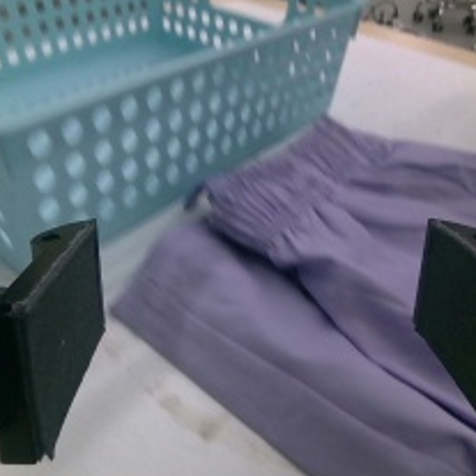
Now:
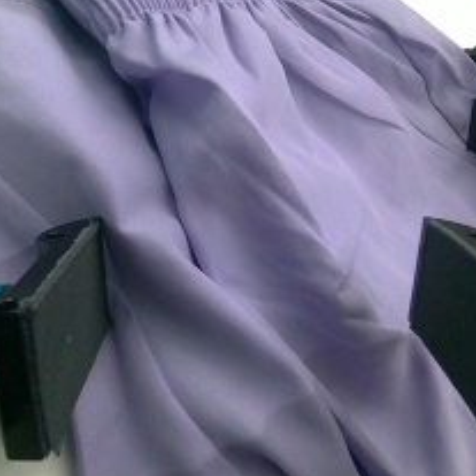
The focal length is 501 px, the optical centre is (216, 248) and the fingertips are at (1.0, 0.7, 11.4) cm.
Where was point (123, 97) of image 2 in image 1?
[285, 279]
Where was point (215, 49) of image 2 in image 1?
[320, 234]
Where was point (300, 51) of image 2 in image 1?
[367, 208]
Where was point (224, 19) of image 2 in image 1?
[318, 213]
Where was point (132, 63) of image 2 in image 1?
[285, 261]
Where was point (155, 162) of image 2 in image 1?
[313, 307]
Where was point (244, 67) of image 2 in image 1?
[339, 236]
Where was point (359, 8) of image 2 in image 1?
[395, 161]
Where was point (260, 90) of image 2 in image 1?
[352, 245]
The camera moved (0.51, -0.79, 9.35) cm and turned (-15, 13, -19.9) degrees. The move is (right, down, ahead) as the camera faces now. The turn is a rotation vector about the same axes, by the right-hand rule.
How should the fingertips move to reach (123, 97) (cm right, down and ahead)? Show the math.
Match in image 1: (285, 279)
Lens distortion: small
Without the rotation = (285, 279) rotated by (15, -13, 19.9) degrees = (181, 151)
Shift in x = 181 - 123 = 58 px
Pixels from centre = 181 - 216 = -35 px
Depth = (focal length · move right - pixels from centre · move ahead) / shift = (501 · 0.51 - (-35) · 9.35) / 58 = (255.51 - (-327.25)) / 58 = 582.76 / 58 = 10.0 cm
Right of the camera = (x - centre x) · depth / focal length = (123 - 216) · 10.0 / 501 = -1.9 cm
Down from the camera = (y - centre y) · depth / focal length = (97 - 248) · 10.0 / 501 = -3.0 cm
From the fingertips = (right, down, depth) - fingertips = (-1.9, -3.0, 10.0) - (1.0, 0.7, 11.4) = (-2.9, -3.7, -1.4) cm
Between the fingers? no
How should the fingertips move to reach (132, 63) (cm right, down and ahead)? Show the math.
Match in image 1: (285, 261)
Lens distortion: small
Without the rotation = (285, 261) rotated by (15, -13, 19.9) degrees = (187, 134)
Shift in y = 134 - 63 = 71 px
Pixels from centre = 134 - 248 = -114 px
Depth = (focal length · move down - pixels from centre · move ahead) / shift = (501 · (-0.79) - (-114) · 9.35) / 71 = (-395.79 - (-1065.9)) / 71 = 670.11 / 71 = 9.4 cm
Right of the camera = (x - centre x) · depth / focal length = (132 - 216) · 9.4 / 501 = -1.6 cm
Down from the camera = (y - centre y) · depth / focal length = (63 - 248) · 9.4 / 501 = -3.5 cm
From the fingertips = (right, down, depth) - fingertips = (-1.6, -3.5, 9.4) - (1.0, 0.7, 11.4) = (-2.6, -4.2, -2.0) cm
Between the fingers? no
